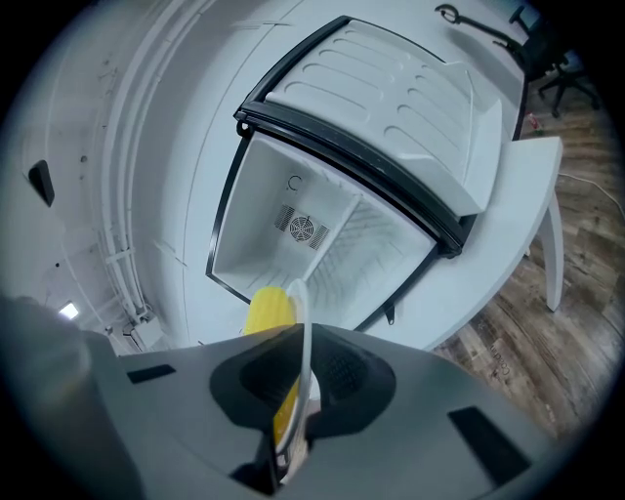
1. Tell me how far into the scene the corn seen at (269, 308) sits, measured from the camera.
A: 0.294 m B: 0.062 m C: 0.135 m
C
2. So is the point at (311, 229) further from the camera than 0.7 m, would you say?
A: No B: Yes
A
3. Determine whether the point at (335, 198) is located at a distance greater than 0.2 m from the camera.
A: Yes B: No
A
